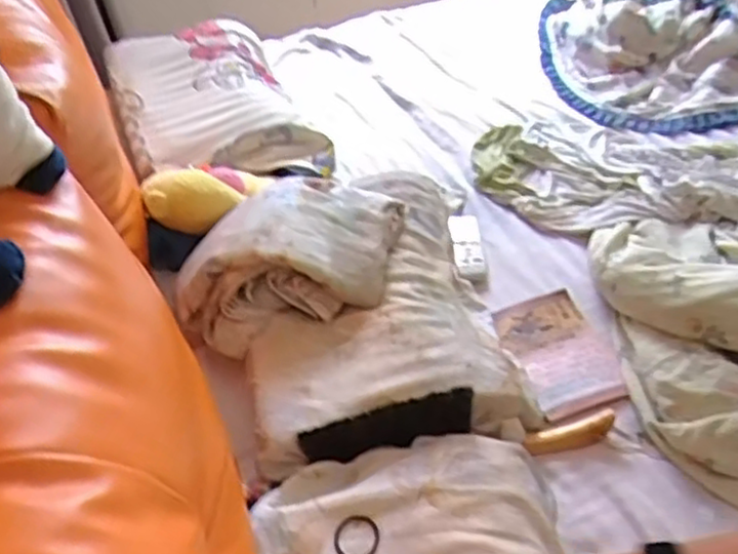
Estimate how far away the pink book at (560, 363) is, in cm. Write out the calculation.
Endpoints: (528, 299), (594, 407)
Physical span: about 18.4 cm
Apparent span = sqrt((594 - 528)^2 + (407 - 299)^2) = 127 px
Focal length: about 740 px
Depth = focal length * physical span / apparent span = 740 * 18.4 / 127 = 107.2 cm
